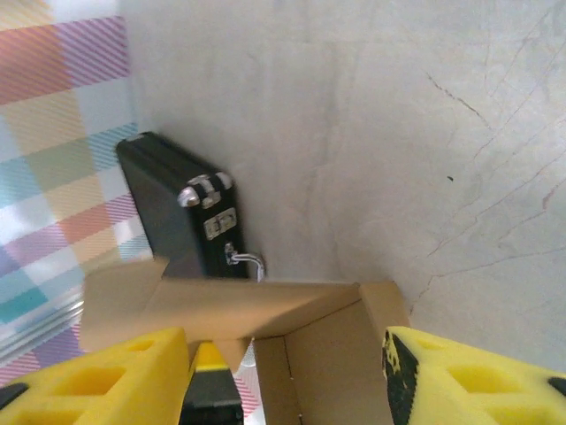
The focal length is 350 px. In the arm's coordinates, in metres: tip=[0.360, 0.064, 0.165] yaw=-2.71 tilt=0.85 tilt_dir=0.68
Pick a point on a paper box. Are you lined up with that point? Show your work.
Paper box: pixel (317, 332)
Going straight down, the gripper lands at: (509, 157)
Offset right in the picture ≈ -0.099 m
Offset up in the picture ≈ -0.234 m
Picture right, in the arm's axes = (cos(yaw), sin(yaw)) = (cos(-2.71), sin(-2.71)) = (-0.908, -0.418)
Picture up, in the arm's axes = (-sin(yaw), cos(yaw)) = (0.418, -0.908)
Move = offset right × picture right + offset up × picture up = -0.099 × (-0.908, -0.418) + (-0.234) × (0.418, -0.908) = (-0.008, 0.254) m
New position = tip + move = (0.360, 0.064) + (-0.008, 0.254) = (0.352, 0.318) m
Length of the move = √((-0.008)² + 0.254²) = 0.254 m
Lined up (within 0.02 m)? 0.254 ≥ 0.02, so no
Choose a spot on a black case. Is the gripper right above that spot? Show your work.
Black case: pixel (183, 197)
Going straight down, the gripper lands at: (509, 157)
Offset right in the picture ≈ -0.257 m
Offset up in the picture ≈ -0.120 m
Picture right, in the arm's axes = (cos(yaw), sin(yaw)) = (cos(-2.71), sin(-2.71)) = (-0.908, -0.418)
Picture up, in the arm's axes = (-sin(yaw), cos(yaw)) = (0.418, -0.908)
Move = offset right × picture right + offset up × picture up = -0.257 × (-0.908, -0.418) + (-0.120) × (0.418, -0.908) = (0.183, 0.216) m
New position = tip + move = (0.360, 0.064) + (0.183, 0.216) = (0.543, 0.280) m
Length of the move = √(0.183² + 0.216²) = 0.283 m
Lined up (within 0.02 m)? 0.283 ≥ 0.02, so no
